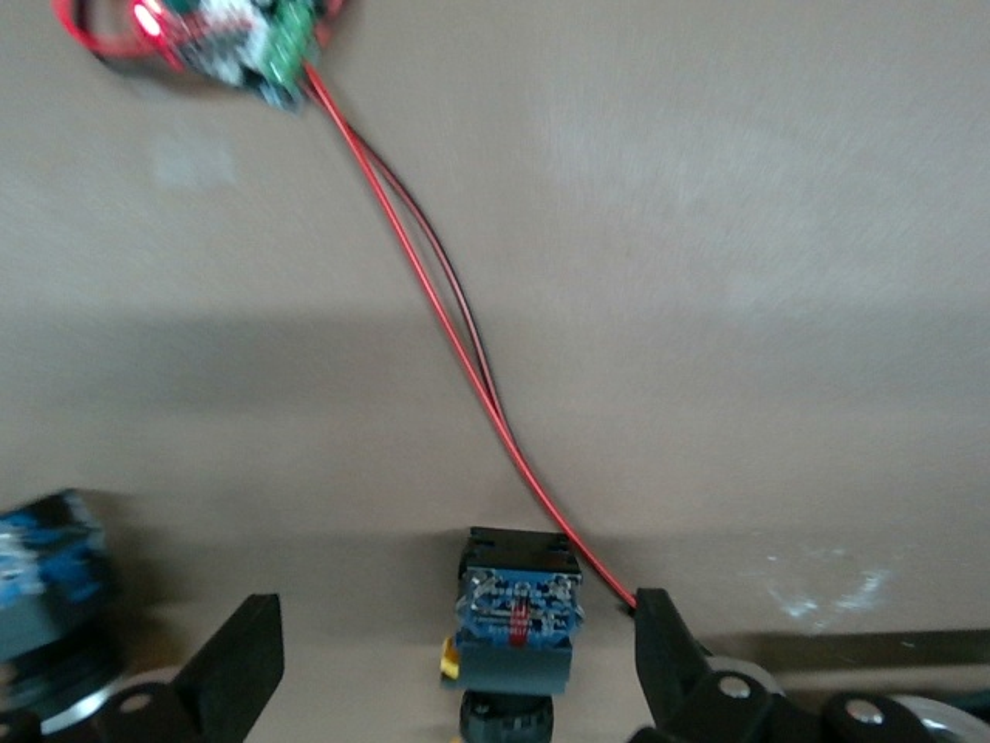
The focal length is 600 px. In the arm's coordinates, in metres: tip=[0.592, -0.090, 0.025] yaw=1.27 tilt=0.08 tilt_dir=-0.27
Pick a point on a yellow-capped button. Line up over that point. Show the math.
Yellow-capped button: at (450, 658)
Going straight down, the gripper lands at: (463, 593)
Gap right in the image ≈ -0.005 m
Gap up in the image ≈ -0.025 m
Image right, in the arm's axes = (cos(yaw), sin(yaw)) = (cos(1.27), sin(1.27)) = (0.296, 0.955)
Image up, in the arm's axes = (-sin(yaw), cos(yaw)) = (-0.955, 0.296)
Move = gap right · image right + gap up · image up = -0.005 · (0.296, 0.955) + (-0.025) · (-0.955, 0.296) = (0.022, -0.012) m
Target = tip + move = (0.592, -0.090) + (0.022, -0.012) = (0.614, -0.102) m
Distance to move = √(0.022² + (-0.012)²) = 0.025 m
Lined up to begin with (within 0.02 m)? 0.025 ≥ 0.02, so no
